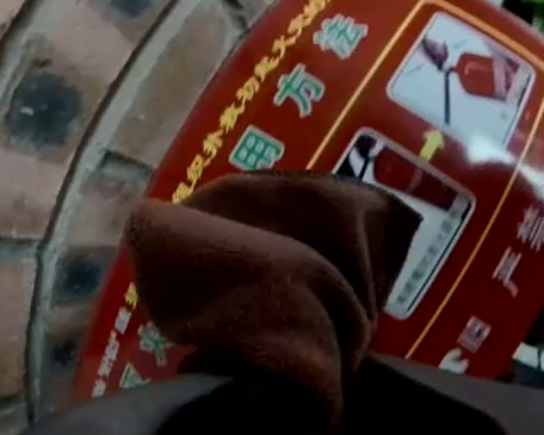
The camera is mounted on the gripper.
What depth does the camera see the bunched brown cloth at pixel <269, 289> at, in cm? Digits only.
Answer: 8.3
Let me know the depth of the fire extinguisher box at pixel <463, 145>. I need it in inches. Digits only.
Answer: 3.5
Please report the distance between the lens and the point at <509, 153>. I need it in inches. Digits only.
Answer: 3.3
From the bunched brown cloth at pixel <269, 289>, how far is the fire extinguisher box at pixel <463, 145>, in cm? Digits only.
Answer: 10.1
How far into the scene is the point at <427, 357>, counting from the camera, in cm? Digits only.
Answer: 8.8
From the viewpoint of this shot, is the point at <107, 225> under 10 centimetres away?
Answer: Nope.
